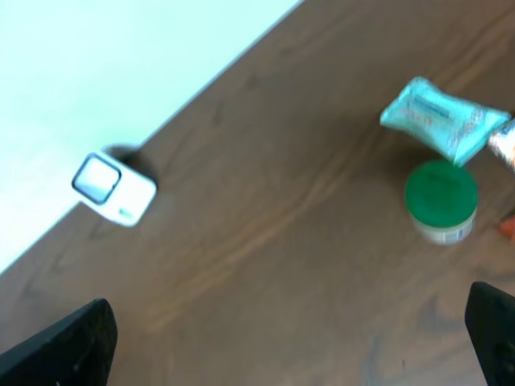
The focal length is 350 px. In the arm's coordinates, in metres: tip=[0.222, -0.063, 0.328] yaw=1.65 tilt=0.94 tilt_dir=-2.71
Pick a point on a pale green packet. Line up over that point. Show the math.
Pale green packet: at (447, 121)
Going straight down, the gripper lands at: (417, 342)
Offset right in the image ≈ 0.074 m
Offset up in the image ≈ 0.243 m
Image right, in the arm's axes = (cos(yaw), sin(yaw)) = (cos(1.65), sin(1.65)) = (-0.079, 0.997)
Image up, in the arm's axes = (-sin(yaw), cos(yaw)) = (-0.997, -0.079)
Move = offset right · image right + offset up · image up = 0.074 · (-0.079, 0.997) + 0.243 · (-0.997, -0.079) = (-0.248, 0.055) m
Target = tip + move = (0.222, -0.063) + (-0.248, 0.055) = (-0.026, -0.008) m
Distance to move = √((-0.248)² + 0.055²) = 0.254 m
Lined up to begin with (within 0.02 m)? 0.254 ≥ 0.02, so no
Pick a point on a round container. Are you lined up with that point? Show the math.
Round container: at (440, 186)
Going straight down, the gripper lands at: (417, 342)
Offset right in the image ≈ 0.051 m
Offset up in the image ≈ 0.140 m
Image right, in the arm's axes = (cos(yaw), sin(yaw)) = (cos(1.65), sin(1.65)) = (-0.079, 0.997)
Image up, in the arm's axes = (-sin(yaw), cos(yaw)) = (-0.997, -0.079)
Move = offset right · image right + offset up · image up = 0.051 · (-0.079, 0.997) + 0.140 · (-0.997, -0.079) = (-0.144, 0.040) m
Target = tip + move = (0.222, -0.063) + (-0.144, 0.040) = (0.078, -0.023) m
Distance to move = √((-0.144)² + 0.040²) = 0.149 m
Lined up (within 0.02 m)? 0.149 ≥ 0.02, so no
